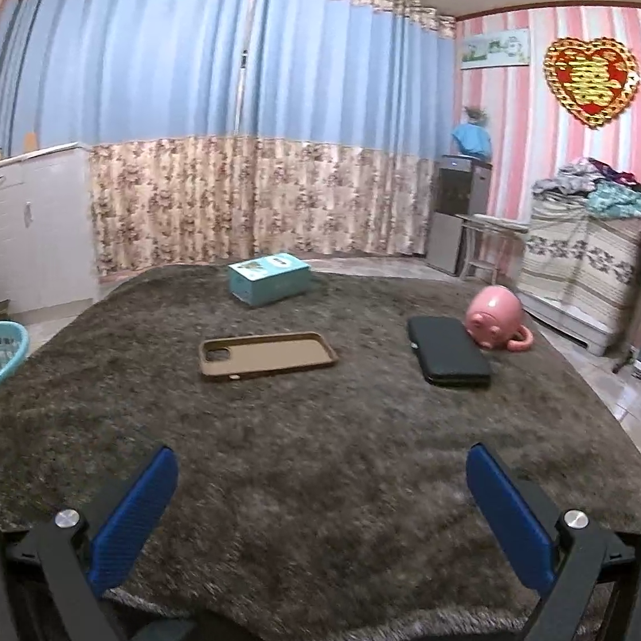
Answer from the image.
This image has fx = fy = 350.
- Report the longest visible dimension of the teal box.
- In the real world, the longest dimension of the teal box is about 13.2 centimetres.
- For this image, determine the depth of the teal box.
- Relative to the camera, the teal box sits at a depth of 51.9 centimetres.
